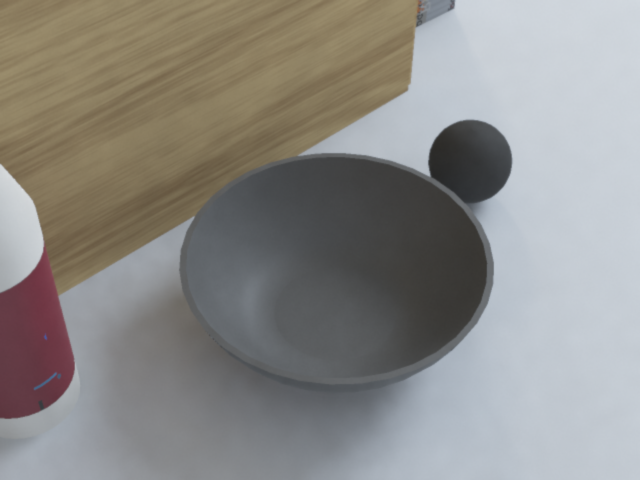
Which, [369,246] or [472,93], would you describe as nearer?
[369,246]

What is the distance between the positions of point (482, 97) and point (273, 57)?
0.497 ft

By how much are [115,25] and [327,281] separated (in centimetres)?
15.7

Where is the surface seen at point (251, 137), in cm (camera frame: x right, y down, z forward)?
(-3.5, -5.2, 54.0)

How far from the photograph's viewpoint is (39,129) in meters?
0.440

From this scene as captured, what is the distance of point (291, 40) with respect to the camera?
520 mm

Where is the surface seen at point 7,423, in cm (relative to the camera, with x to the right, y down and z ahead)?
(-13.0, 7.7, 44.2)

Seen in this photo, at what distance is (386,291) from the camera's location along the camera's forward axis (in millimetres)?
504

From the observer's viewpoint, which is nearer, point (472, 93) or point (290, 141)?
point (290, 141)

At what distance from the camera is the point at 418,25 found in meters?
0.661

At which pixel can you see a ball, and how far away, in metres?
[471,160], 0.522 metres

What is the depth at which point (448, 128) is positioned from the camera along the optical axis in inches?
21.08

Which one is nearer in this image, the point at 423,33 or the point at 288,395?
the point at 288,395

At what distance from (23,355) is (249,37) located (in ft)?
0.600

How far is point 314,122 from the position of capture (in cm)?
57.1

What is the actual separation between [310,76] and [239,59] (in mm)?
56

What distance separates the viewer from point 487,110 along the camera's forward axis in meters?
0.605

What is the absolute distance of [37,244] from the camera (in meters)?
0.394
